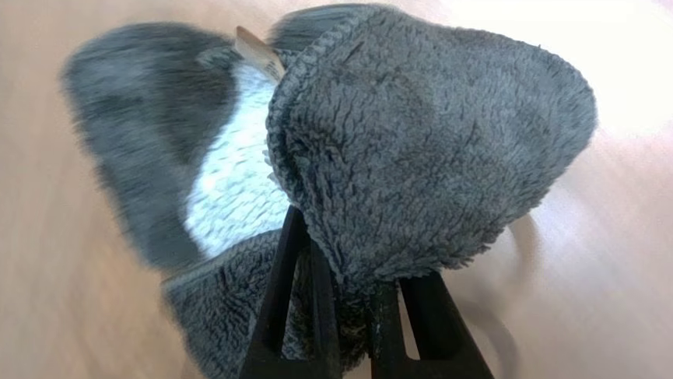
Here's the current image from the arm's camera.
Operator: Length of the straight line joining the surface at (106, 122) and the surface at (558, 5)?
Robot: 0.127 m
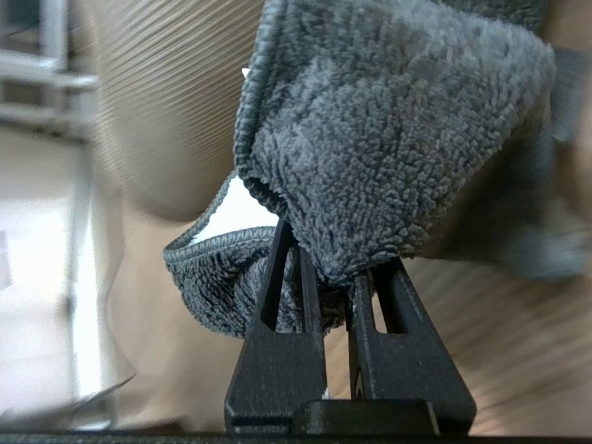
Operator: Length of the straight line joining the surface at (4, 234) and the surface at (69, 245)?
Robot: 0.269 m
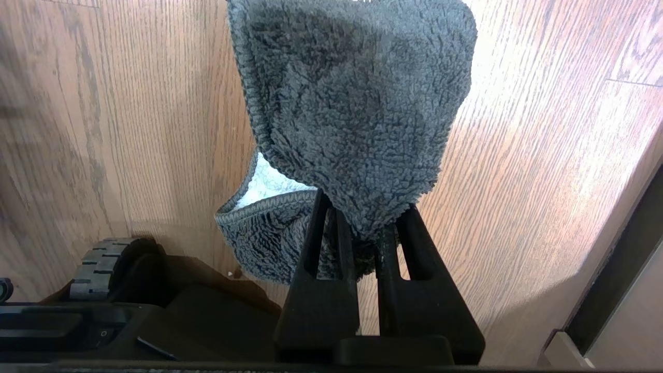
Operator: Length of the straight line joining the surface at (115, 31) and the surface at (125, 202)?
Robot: 0.227 m
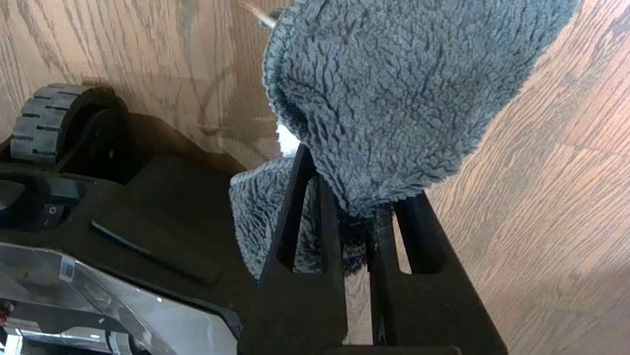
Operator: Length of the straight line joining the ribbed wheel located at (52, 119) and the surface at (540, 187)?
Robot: 0.508 m
